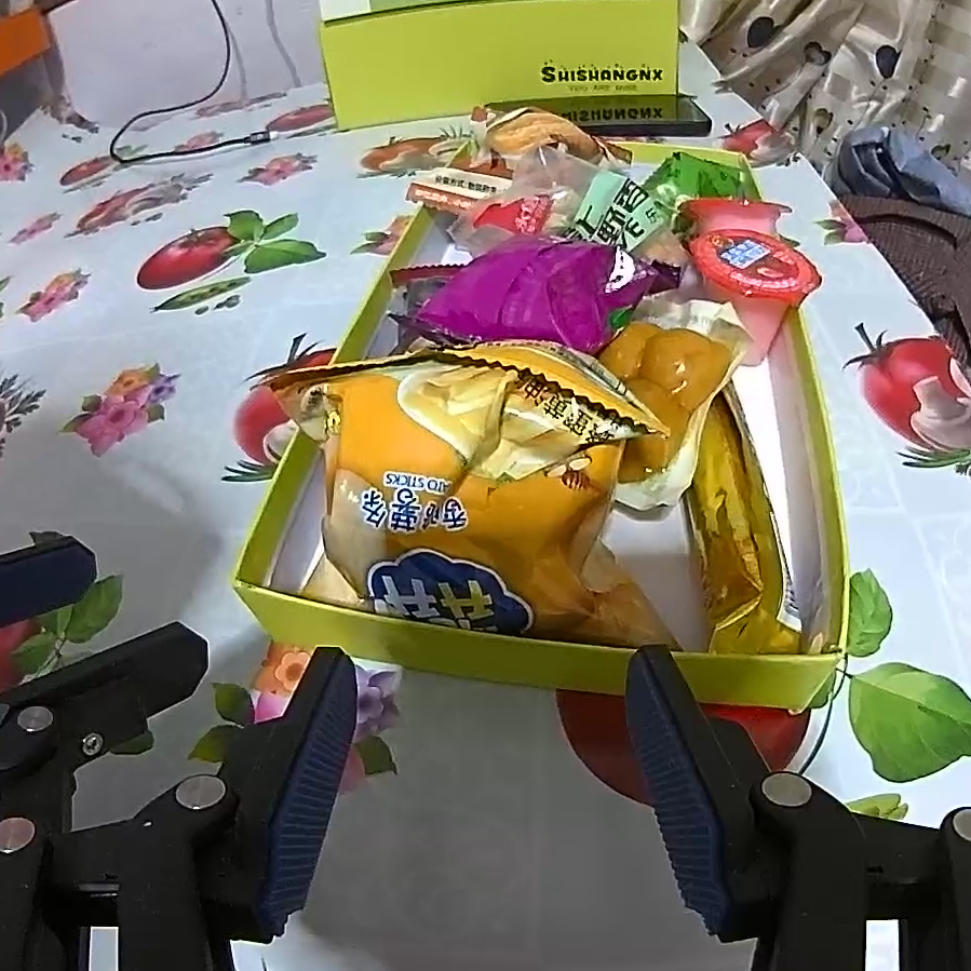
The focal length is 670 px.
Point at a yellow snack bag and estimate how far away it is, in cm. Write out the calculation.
Position in the image: (471, 466)
Opposite edges: (462, 349), (474, 628)
Size in pixels = √((474 − 462)² + (628 − 349)²) = 279 px
Actual size ≈ 6.3 cm
Depth = focal length × actual size ÷ size in pixels = 670 × 6.3 ÷ 279 = 15.1 cm
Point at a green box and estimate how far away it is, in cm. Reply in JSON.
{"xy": [446, 37], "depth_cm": 40.8}
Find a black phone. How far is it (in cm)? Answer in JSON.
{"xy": [662, 115], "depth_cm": 41.2}
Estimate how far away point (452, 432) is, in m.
0.142
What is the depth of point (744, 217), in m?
0.229
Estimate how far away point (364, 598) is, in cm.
15.4
